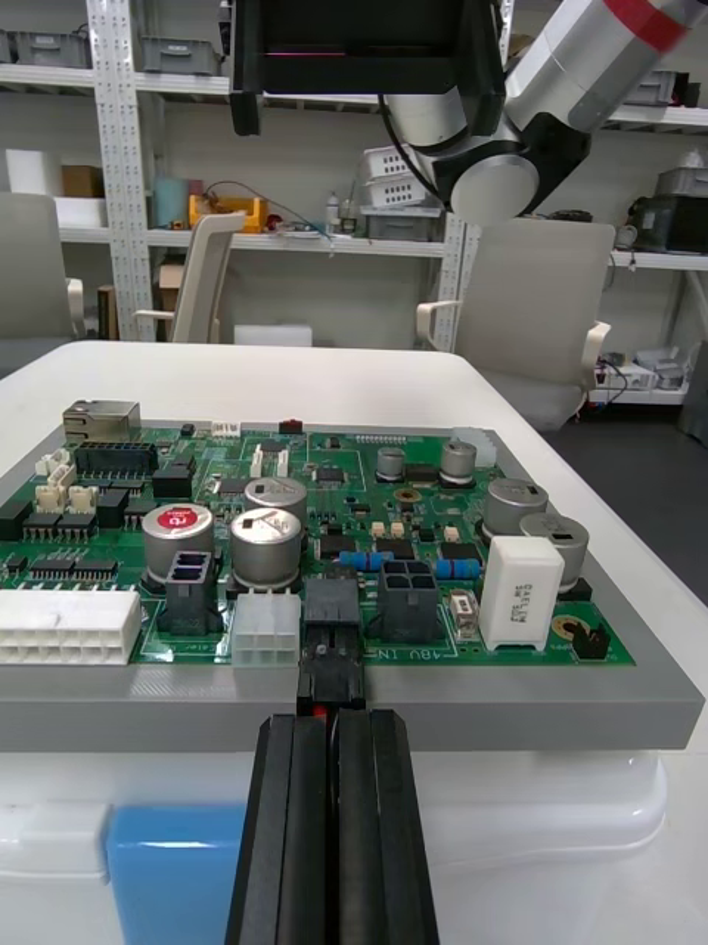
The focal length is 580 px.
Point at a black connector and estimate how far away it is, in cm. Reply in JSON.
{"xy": [332, 604], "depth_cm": 12.6}
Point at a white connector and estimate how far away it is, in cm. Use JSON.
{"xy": [266, 631], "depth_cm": 12.1}
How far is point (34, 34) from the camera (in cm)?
223.7
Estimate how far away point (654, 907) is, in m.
0.23
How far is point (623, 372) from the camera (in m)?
3.16
